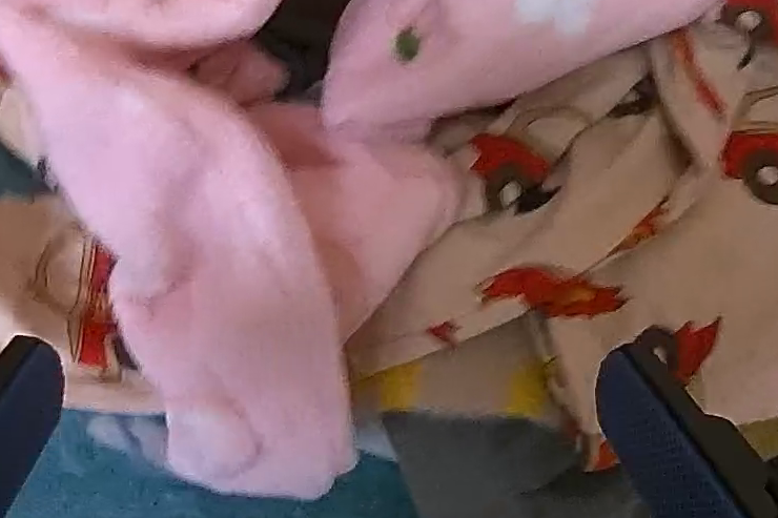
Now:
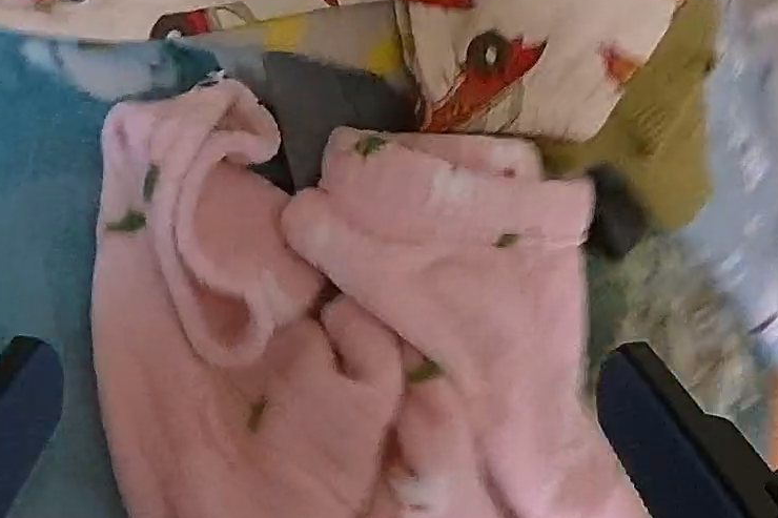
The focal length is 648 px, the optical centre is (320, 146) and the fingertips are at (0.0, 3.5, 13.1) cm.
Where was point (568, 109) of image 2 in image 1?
[759, 386]
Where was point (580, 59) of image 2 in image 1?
[762, 321]
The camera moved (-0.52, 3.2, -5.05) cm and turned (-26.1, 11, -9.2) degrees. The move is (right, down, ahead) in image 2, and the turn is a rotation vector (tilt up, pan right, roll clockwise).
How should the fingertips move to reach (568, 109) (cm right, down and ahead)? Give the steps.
Same point in image 1: (759, 386)
Lens distortion: too large to triangulate
Depth ≈ 32.1 cm
Right of the camera ≈ 12.9 cm
Down from the camera ≈ -1.9 cm
From the fingertips = (right, down, depth) - fingertips = (12.9, -1.9, 32.1) - (0.0, 3.5, 13.1) = (12.9, -5.4, 19.0) cm
If I closed now, would that point be between the fingertips? no
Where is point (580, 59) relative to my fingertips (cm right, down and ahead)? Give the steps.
Same point in image 1: (762, 321)
Lens distortion: too large to triangulate
Depth ≈ 31.1 cm
Right of the camera ≈ 13.3 cm
Down from the camera ≈ -4.5 cm
From the fingertips = (right, down, depth) - fingertips = (13.3, -4.5, 31.1) - (0.0, 3.5, 13.1) = (13.3, -8.0, 18.0) cm
If I closed now, would that point be between the fingertips? no
